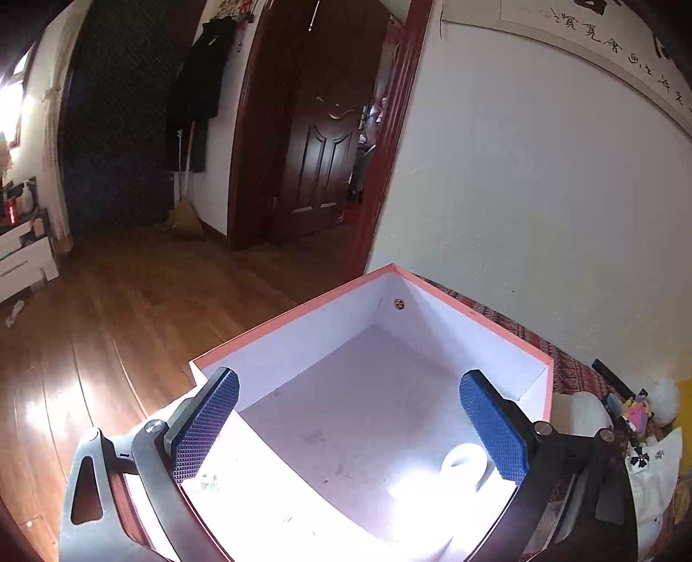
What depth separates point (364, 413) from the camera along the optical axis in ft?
1.150

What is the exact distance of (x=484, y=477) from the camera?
10.51 inches

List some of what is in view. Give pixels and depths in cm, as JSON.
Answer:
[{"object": "white roll", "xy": [465, 465], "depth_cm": 26.9}]

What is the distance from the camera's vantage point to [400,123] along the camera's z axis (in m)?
0.741

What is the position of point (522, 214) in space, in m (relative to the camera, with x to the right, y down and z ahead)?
(0.508, -0.225, 0.626)

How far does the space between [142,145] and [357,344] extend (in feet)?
6.465

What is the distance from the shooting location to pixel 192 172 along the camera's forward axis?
61.59 inches

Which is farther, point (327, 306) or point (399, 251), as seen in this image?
point (399, 251)

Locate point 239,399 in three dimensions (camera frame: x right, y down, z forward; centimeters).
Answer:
(-13.4, 13.5, 29.7)

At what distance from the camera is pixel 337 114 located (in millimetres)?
1640

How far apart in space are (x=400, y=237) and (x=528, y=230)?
43.6 centimetres

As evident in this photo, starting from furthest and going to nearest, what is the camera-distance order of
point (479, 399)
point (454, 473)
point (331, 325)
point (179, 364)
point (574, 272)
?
point (179, 364) → point (574, 272) → point (331, 325) → point (454, 473) → point (479, 399)

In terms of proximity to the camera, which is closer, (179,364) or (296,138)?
(179,364)

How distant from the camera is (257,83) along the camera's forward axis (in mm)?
1048

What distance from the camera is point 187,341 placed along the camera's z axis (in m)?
0.942

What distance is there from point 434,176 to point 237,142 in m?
1.099

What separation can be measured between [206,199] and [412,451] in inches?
73.95

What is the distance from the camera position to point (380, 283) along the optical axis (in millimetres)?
457
